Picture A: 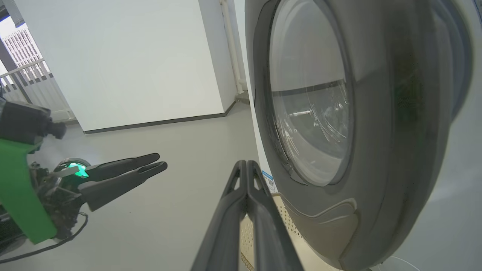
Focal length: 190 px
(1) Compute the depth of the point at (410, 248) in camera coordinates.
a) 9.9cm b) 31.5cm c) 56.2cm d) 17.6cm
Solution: b
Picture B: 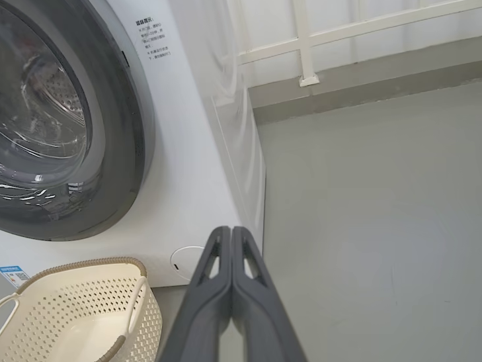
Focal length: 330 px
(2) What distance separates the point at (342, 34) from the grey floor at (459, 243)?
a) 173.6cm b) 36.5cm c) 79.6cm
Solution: c
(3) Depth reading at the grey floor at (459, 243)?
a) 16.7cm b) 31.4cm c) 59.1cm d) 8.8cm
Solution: c
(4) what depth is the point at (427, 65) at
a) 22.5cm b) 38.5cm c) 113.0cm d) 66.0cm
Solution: c
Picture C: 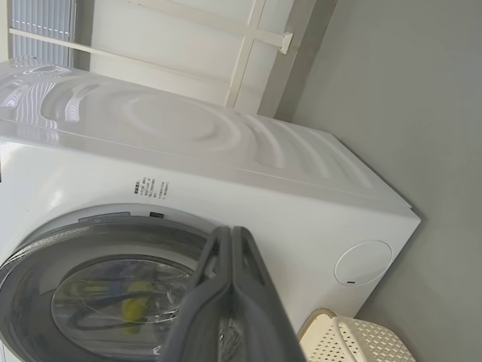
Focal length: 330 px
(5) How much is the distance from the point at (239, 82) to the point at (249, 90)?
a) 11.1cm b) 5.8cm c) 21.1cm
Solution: a
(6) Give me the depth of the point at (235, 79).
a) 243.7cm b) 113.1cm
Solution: b
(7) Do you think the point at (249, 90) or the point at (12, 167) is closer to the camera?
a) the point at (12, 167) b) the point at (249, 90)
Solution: a
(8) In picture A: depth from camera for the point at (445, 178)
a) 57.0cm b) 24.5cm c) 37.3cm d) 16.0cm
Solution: b
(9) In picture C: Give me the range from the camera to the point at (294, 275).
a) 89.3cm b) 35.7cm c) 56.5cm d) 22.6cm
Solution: c
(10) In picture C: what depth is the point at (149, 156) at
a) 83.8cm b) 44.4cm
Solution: b
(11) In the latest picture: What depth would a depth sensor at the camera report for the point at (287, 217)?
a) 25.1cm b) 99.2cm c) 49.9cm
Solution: c
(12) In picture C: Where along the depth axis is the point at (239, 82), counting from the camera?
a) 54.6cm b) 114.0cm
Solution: b
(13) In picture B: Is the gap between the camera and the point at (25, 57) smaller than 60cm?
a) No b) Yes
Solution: b
